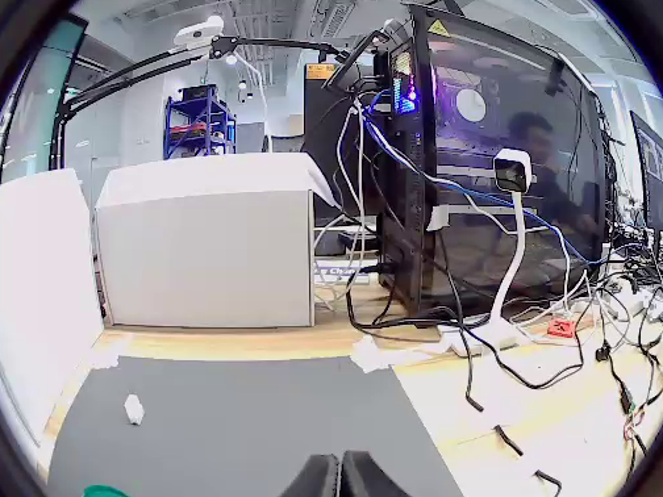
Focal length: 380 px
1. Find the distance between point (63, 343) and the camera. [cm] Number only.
32.3
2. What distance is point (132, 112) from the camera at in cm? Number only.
390.9
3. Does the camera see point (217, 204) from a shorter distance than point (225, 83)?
Yes.
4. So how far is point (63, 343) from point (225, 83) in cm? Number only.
518.9
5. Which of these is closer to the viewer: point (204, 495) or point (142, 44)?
point (204, 495)
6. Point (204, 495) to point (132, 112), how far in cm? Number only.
500.1
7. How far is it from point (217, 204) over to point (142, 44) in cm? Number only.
457.2
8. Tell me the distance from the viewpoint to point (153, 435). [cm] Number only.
26.2
